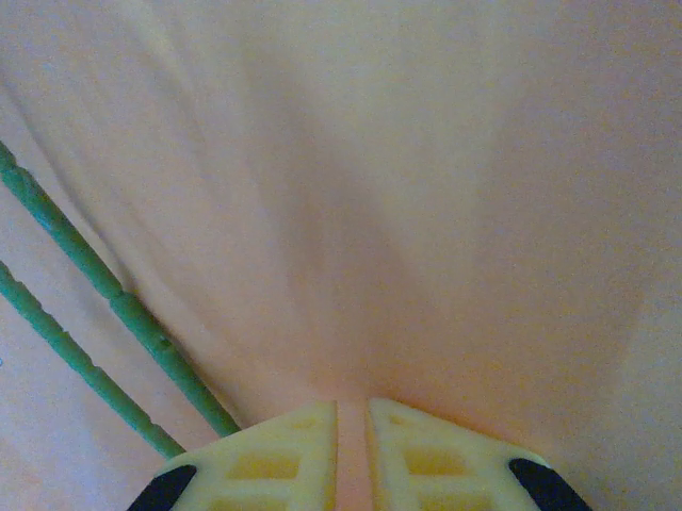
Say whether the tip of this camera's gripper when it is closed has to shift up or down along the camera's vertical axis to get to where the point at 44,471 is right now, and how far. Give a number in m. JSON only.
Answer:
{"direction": "down", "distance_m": 0.061}

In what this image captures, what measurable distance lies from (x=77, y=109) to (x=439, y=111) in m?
0.079

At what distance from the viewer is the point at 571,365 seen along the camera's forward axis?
0.068 m

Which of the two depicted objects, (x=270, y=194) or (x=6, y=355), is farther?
(x=6, y=355)

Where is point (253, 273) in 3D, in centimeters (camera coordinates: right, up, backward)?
(-2.0, -0.4, -9.1)

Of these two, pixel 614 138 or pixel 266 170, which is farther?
pixel 266 170

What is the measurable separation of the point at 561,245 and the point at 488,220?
11 millimetres

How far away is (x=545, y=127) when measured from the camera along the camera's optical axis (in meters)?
0.057

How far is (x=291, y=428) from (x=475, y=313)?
0.039 meters

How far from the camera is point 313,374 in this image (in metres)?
0.097

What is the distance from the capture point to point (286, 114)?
0.239 ft

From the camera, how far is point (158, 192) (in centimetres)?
9.2

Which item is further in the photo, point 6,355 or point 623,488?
point 6,355

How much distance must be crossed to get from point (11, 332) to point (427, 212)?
0.507 ft

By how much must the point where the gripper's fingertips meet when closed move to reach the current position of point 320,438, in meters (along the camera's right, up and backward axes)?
(-0.006, 0.005, 0.021)

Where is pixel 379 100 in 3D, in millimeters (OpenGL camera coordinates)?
(6, 25, -66)

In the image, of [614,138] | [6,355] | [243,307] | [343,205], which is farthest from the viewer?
[6,355]

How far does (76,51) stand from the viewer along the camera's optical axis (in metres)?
0.084

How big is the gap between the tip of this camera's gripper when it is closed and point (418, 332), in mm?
28

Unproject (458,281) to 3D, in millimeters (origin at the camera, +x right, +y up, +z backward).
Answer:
(20, -4, -73)

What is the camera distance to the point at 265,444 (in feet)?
0.232

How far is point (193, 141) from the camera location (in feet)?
0.270

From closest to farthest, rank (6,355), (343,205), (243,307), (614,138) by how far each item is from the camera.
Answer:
1. (614,138)
2. (343,205)
3. (243,307)
4. (6,355)

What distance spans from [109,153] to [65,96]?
15 mm

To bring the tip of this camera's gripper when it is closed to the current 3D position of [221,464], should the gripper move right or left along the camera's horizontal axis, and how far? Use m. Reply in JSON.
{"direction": "left", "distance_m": 0.021}

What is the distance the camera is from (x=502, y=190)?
0.207 ft

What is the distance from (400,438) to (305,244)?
4.0cm
